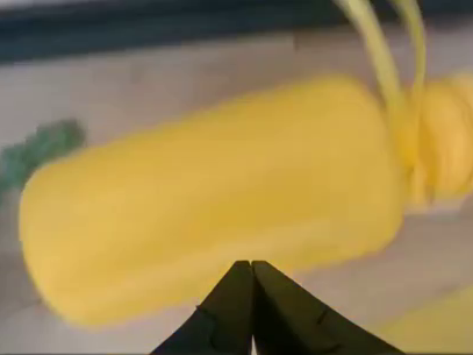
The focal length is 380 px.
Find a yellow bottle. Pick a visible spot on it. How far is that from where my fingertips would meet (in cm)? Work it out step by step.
Where the fingertips would meet: pixel (255, 277), depth ≈ 11.0 cm
Yellow bottle: pixel (281, 178), depth ≈ 12.4 cm
Forward = object depth − fingertip depth = 12.4 − 11.0 = 1.4 cm
Right of the fingertips ≈ 1.0 cm
Down from the fingertips ≈ -3.0 cm
Total distance = √(forward² + right² + down²) = √(1.4² + 1.0² + (-3.0)²) = 3.5 cm
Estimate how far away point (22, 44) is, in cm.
15.7
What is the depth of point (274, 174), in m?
0.124
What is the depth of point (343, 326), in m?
0.067
